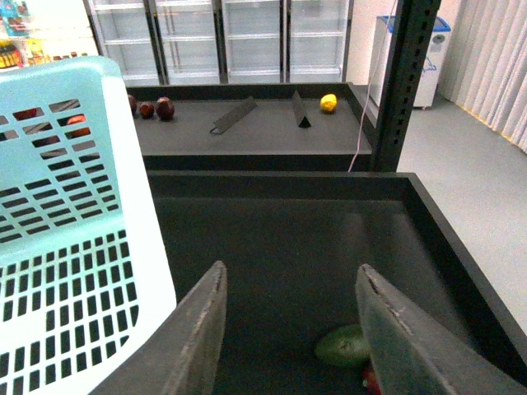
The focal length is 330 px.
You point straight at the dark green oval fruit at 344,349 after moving 4.2 in to the right and 13.7 in down.
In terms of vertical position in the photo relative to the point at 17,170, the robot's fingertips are further down.
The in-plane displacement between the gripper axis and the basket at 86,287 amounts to 8.0 in to the left and 7.6 in down.
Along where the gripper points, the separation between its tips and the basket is 7.4 in.
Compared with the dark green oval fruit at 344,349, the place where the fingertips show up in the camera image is higher.
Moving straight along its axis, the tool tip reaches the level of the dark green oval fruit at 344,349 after 8.8 in.
